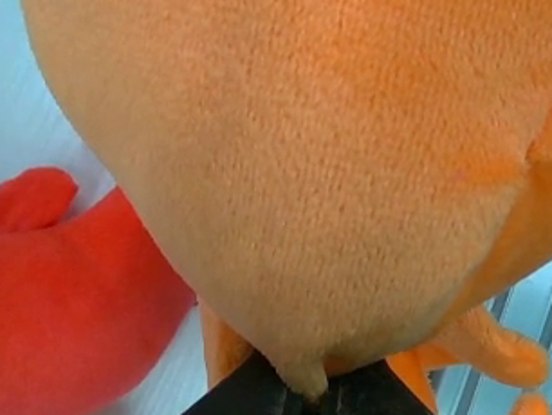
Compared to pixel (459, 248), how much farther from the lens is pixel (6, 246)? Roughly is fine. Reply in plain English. Something like 16 cm.
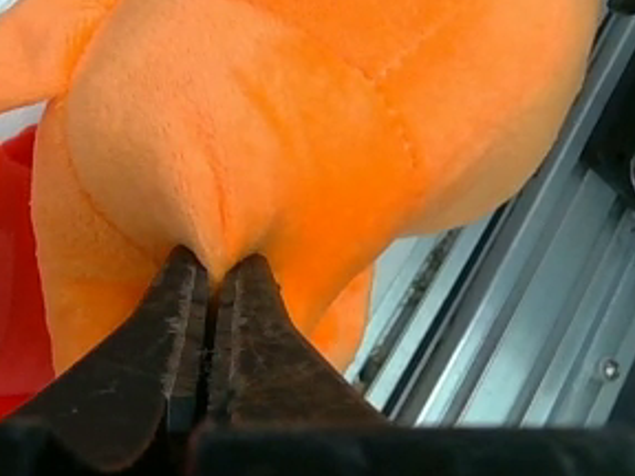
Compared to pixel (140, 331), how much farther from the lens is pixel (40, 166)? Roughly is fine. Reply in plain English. Something like 5 cm.
